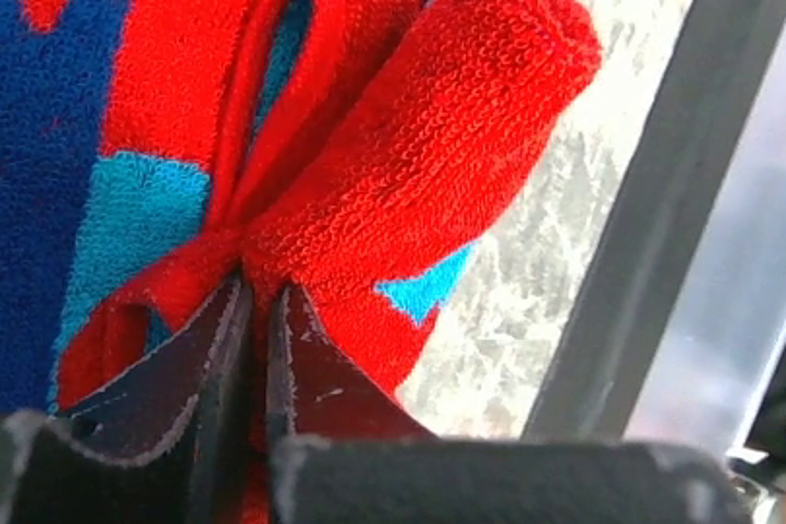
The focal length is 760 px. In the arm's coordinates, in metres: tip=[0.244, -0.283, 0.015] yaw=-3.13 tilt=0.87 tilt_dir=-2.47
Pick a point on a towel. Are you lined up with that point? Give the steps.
Towel: pixel (33, 63)
Spot straight below the gripper: (262, 289)
Gap right in the picture ≈ -0.040 m
Gap up in the picture ≈ 0.050 m
Picture right, in the arm's axes = (cos(yaw), sin(yaw)) = (cos(-3.13), sin(-3.13)) = (-1.000, -0.012)
Picture up, in the arm's axes = (-sin(yaw), cos(yaw)) = (0.012, -1.000)
Move = gap right × picture right + gap up × picture up = -0.040 × (-1.000, -0.012) + 0.050 × (0.012, -1.000) = (0.041, -0.050) m
Target = tip + move = (0.244, -0.283) + (0.041, -0.050) = (0.285, -0.333) m
Distance to move = √(0.041² + (-0.050)²) = 0.065 m
Lined up (within 0.02 m)? 0.065 ≥ 0.02, so no
